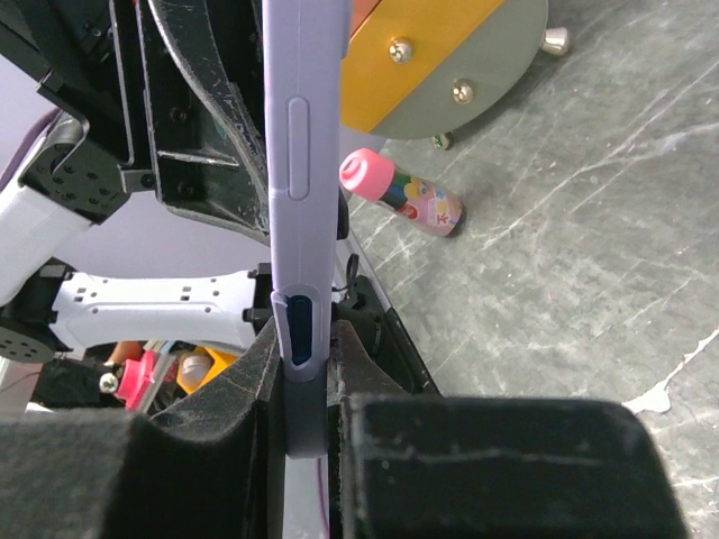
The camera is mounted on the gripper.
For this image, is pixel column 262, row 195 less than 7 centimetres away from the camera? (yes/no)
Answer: no
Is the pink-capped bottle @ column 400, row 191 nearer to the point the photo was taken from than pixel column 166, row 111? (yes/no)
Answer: no
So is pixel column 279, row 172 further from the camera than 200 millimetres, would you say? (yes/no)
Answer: no
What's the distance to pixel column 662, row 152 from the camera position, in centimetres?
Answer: approx. 34.6 centimetres
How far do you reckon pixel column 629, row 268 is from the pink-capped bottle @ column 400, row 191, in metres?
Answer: approx. 0.203 metres
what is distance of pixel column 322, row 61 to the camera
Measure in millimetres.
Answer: approx. 75 millimetres
